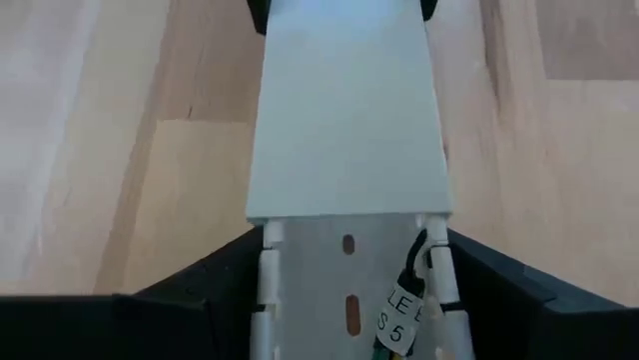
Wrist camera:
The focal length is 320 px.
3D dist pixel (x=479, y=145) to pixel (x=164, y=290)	13.1 centimetres.
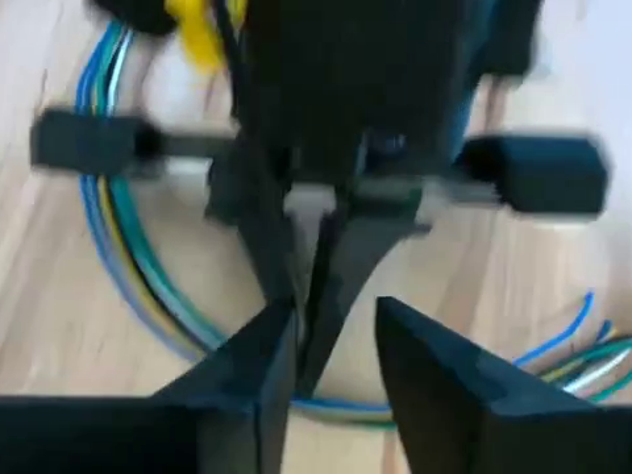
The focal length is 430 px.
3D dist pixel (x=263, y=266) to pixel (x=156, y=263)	5.8 centimetres.
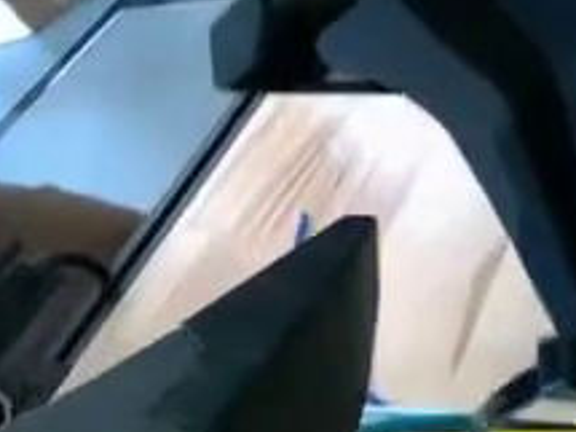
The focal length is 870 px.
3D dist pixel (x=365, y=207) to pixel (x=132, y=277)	9.3 centimetres.
